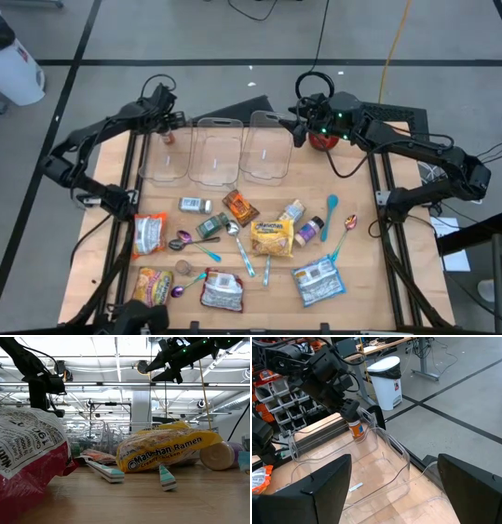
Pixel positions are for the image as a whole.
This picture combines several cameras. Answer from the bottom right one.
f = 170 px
For the log: distance between the orange label at pixel x=357, y=429 and pixel x=307, y=420?
1.87 meters
How distant is pixel x=371, y=399 from pixel x=378, y=393?
0.43 meters
how far away is pixel x=293, y=353 from the camera in this shot
0.39 meters
How far into the scene is pixel x=378, y=393, counting from the camera?
2.32 meters
